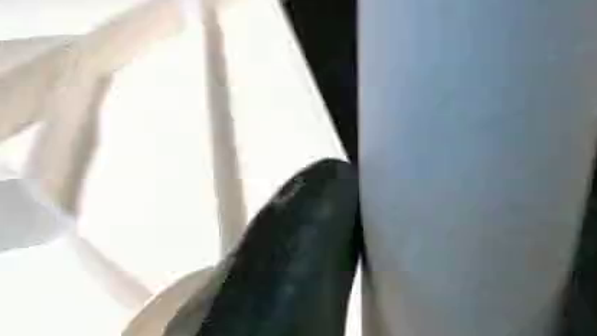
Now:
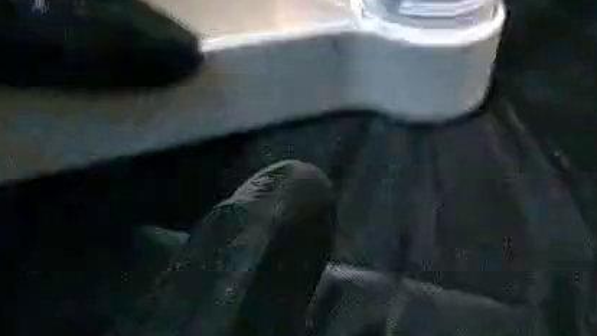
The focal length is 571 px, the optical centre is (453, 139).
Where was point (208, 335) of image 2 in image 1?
on the gripper
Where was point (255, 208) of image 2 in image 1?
on the gripper
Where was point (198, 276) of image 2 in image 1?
on the gripper
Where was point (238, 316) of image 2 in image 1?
on the gripper
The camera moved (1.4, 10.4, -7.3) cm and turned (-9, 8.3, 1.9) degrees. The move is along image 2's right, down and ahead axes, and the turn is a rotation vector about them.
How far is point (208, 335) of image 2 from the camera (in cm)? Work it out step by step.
Match in image 1: it moves with the camera, so can't triangulate
Depth ≈ 6.2 cm
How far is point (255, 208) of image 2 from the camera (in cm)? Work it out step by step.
Match in image 1: it moves with the camera, so can't triangulate
Depth ≈ 8.1 cm
